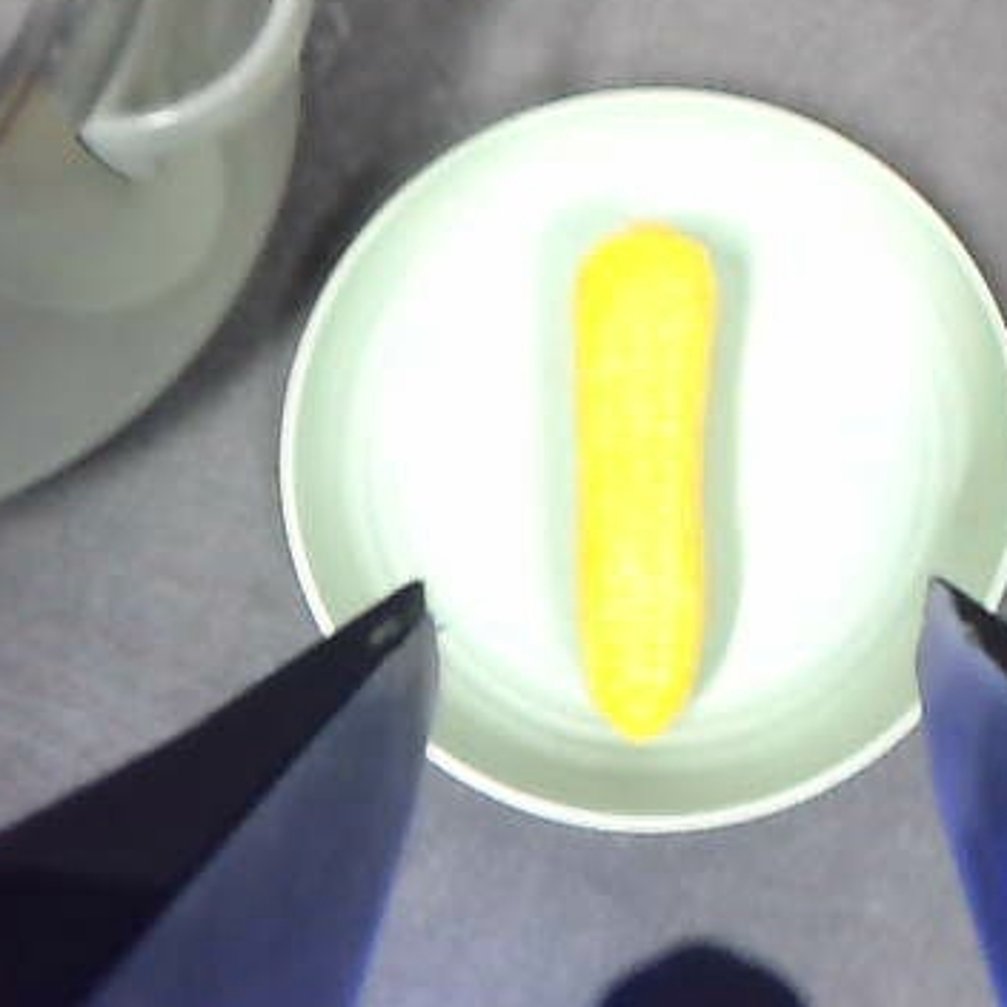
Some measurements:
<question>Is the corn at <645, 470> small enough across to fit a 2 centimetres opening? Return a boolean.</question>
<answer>False</answer>
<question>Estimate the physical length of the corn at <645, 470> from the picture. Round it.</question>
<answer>14 centimetres</answer>
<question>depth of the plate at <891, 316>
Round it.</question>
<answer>37 centimetres</answer>
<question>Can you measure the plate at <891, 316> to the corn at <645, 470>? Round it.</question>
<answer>9 centimetres</answer>
